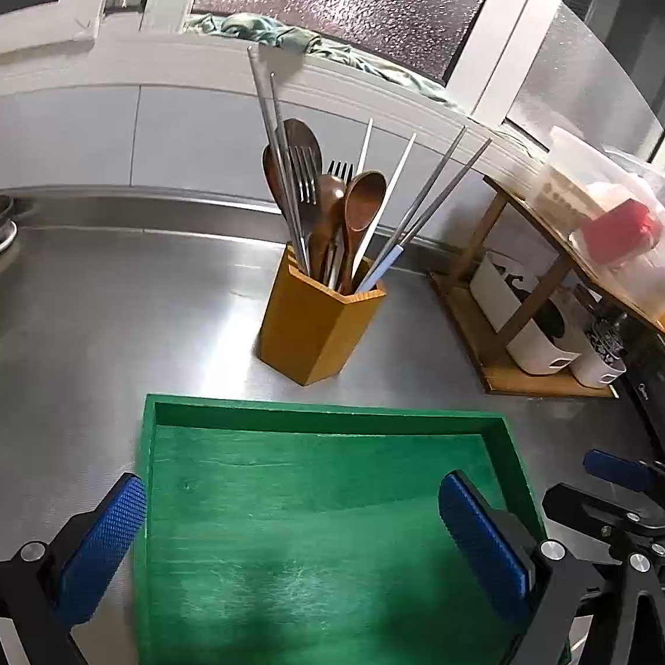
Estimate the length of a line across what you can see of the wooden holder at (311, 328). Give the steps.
Physical span ≈ 8.2 cm
Edges: (267, 304), (358, 340)
Span in pixels = sqrt((358 - 267)^2 + (340 - 304)^2) = 98 px
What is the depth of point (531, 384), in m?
0.427
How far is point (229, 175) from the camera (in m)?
0.386
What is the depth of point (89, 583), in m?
0.066
